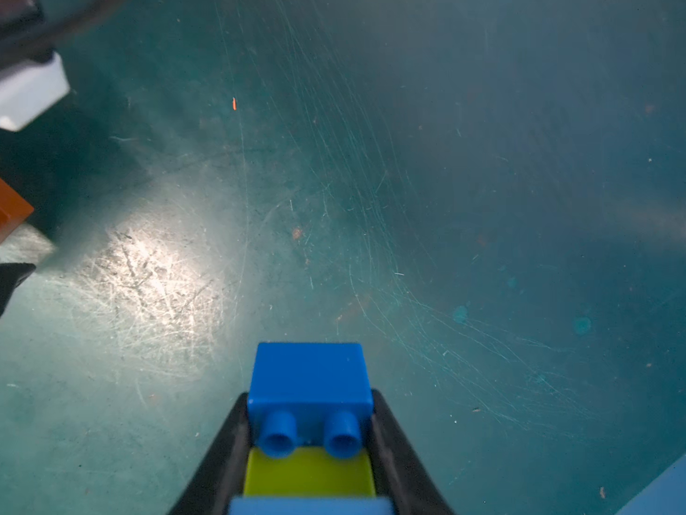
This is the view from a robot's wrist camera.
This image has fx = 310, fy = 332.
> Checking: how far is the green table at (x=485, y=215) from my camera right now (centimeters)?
I'd estimate 24.0cm.
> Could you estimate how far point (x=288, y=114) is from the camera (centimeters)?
Estimated at 17.9cm.
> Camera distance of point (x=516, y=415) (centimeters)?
Estimated at 31.1cm.
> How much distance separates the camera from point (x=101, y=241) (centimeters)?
Maybe 16.6cm.
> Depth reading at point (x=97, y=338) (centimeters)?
It's 18.0cm away.
